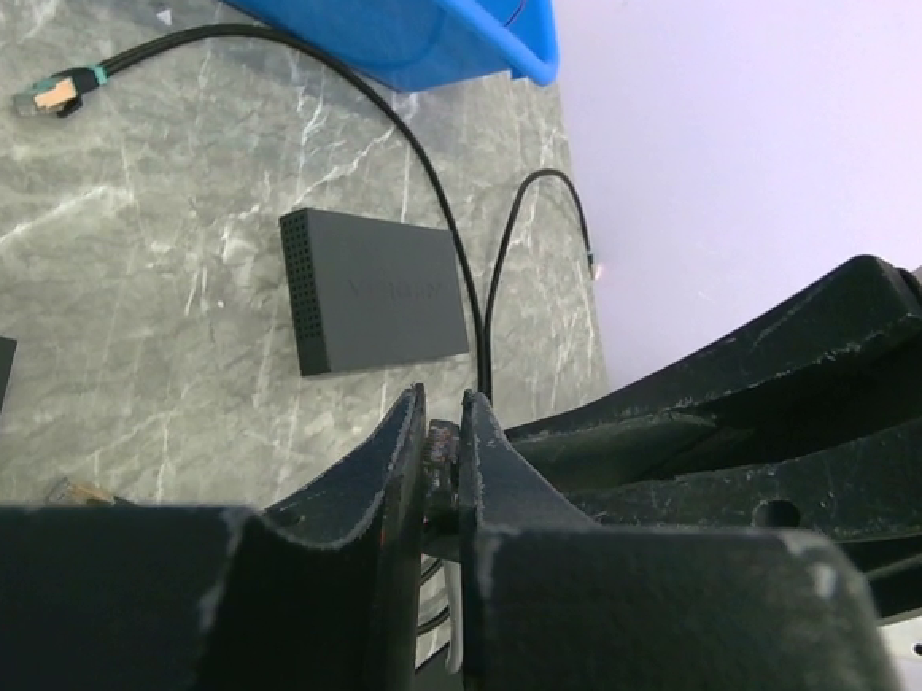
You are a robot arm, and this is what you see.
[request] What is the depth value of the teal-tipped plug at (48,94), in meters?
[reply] 0.258 meters
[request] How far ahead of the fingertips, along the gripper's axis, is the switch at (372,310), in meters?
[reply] 0.186 meters
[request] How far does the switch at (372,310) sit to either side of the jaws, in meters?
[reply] Left: 0.062 meters
